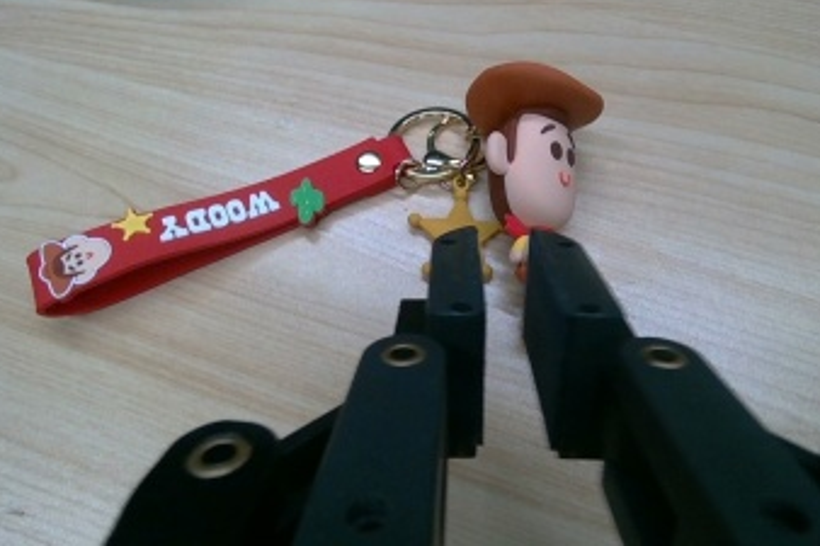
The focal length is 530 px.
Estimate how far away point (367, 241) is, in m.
0.156
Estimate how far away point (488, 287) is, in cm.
15.0
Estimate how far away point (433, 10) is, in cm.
20.4
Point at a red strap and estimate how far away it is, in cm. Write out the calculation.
Pixel: (105, 263)
Edge pixels: (34, 291), (404, 145)
Span in pixels = sqrt((404 - 34)^2 + (291 - 145)^2) = 398 px
Real span: about 10.6 cm
Distance from the camera = focal length * real span / span in pixels = 530 * 10.6 / 398 = 14.1 cm
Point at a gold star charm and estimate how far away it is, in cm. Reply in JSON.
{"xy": [132, 224], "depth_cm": 14.3}
